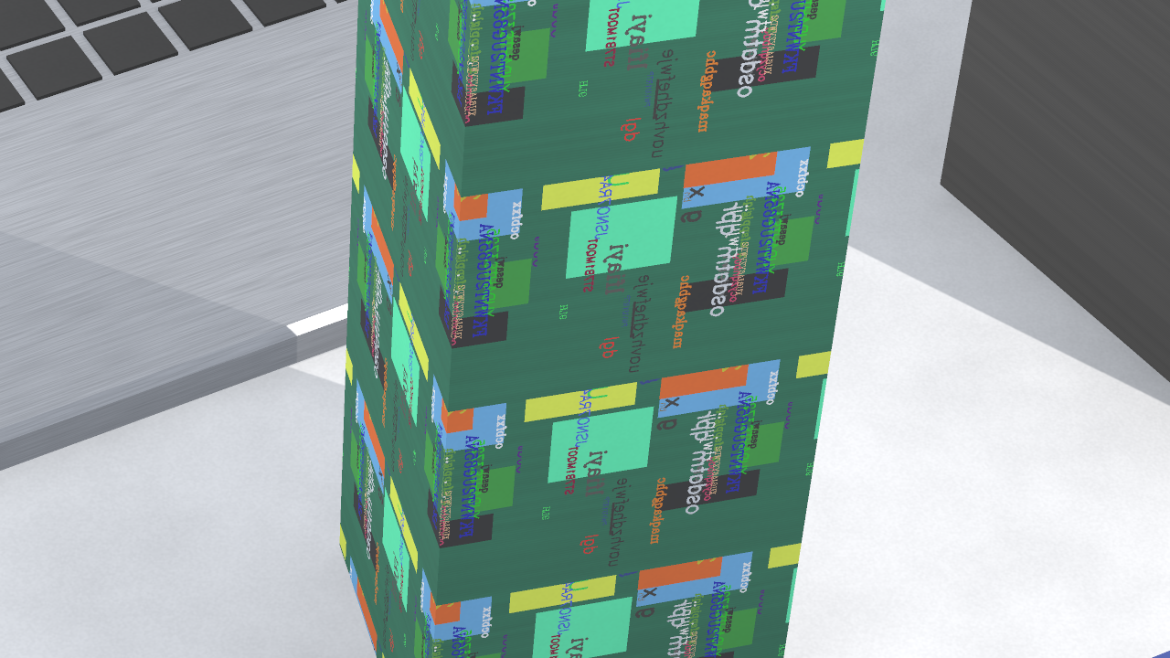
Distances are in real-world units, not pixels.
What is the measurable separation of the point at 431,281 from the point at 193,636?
0.14 m

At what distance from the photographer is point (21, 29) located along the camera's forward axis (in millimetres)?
888

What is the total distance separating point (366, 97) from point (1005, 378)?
20.0cm

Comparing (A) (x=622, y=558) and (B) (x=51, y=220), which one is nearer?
(A) (x=622, y=558)

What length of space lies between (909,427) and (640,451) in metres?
0.15

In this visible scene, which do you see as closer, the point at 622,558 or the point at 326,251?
the point at 622,558

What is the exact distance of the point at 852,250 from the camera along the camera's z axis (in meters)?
0.87

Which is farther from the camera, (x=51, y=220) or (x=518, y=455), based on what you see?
(x=51, y=220)

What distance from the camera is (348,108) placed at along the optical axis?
34.56 inches

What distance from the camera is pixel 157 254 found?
84.0 cm

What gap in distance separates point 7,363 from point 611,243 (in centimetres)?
19.8

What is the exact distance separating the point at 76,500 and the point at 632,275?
0.597ft

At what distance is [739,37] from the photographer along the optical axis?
63.5cm

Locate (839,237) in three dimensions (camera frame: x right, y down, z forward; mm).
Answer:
(44, -16, 675)

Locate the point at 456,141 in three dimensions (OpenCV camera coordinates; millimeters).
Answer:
(-21, -31, 639)

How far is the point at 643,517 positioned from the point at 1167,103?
0.17 metres

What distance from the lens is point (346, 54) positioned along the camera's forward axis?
0.89 metres

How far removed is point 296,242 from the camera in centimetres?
84.5

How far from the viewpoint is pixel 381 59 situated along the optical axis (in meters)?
0.69

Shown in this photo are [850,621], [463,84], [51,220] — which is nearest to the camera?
[463,84]

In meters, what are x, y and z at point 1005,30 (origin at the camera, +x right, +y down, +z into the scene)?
(0.091, -0.064, 0.845)

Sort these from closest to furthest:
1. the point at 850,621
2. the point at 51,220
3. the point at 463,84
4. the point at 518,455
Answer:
the point at 463,84
the point at 518,455
the point at 850,621
the point at 51,220

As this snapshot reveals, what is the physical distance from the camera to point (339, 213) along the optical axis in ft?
2.80
